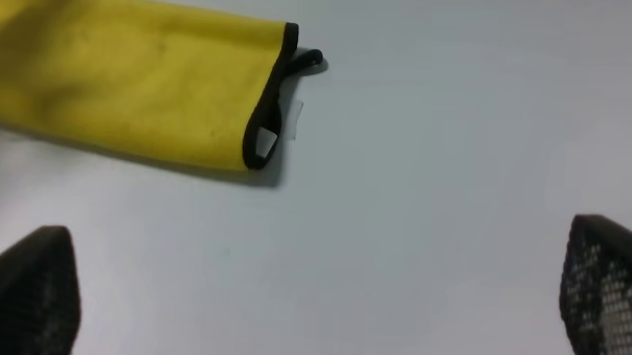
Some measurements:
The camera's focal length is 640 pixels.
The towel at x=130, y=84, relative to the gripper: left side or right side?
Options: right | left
left
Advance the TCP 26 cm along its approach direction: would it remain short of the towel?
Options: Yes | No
Yes
